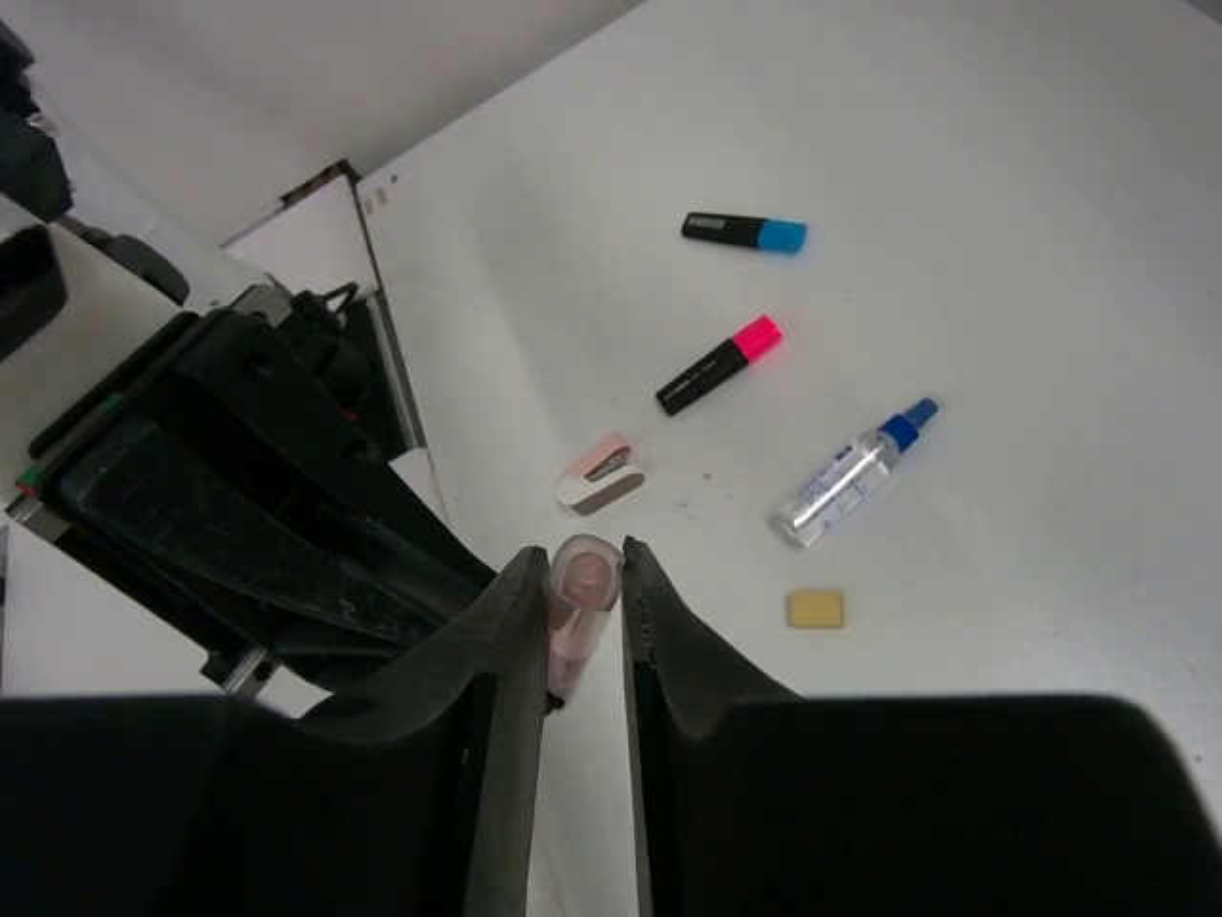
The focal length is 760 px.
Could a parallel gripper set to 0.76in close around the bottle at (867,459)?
no
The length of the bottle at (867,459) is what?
5.2in
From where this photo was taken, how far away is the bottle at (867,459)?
19.4in
